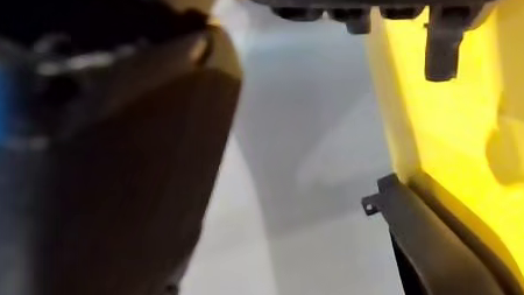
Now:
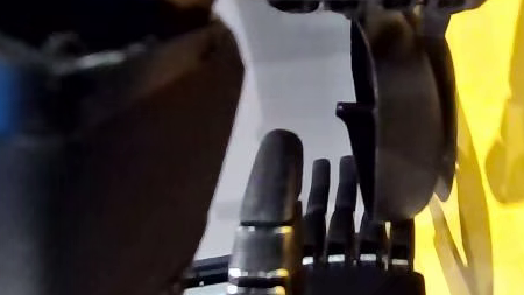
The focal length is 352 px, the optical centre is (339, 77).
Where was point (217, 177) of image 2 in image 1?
on the gripper
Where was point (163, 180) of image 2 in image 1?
on the gripper
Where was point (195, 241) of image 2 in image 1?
on the gripper
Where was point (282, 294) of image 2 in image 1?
out of view
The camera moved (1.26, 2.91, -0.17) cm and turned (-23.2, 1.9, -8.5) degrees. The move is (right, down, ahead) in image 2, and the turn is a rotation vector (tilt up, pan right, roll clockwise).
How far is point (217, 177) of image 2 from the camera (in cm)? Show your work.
Match in image 1: it moves with the camera, so can't triangulate
Depth ~ 6.7 cm
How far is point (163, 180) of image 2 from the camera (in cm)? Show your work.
Match in image 1: it moves with the camera, so can't triangulate
Depth ~ 5.6 cm
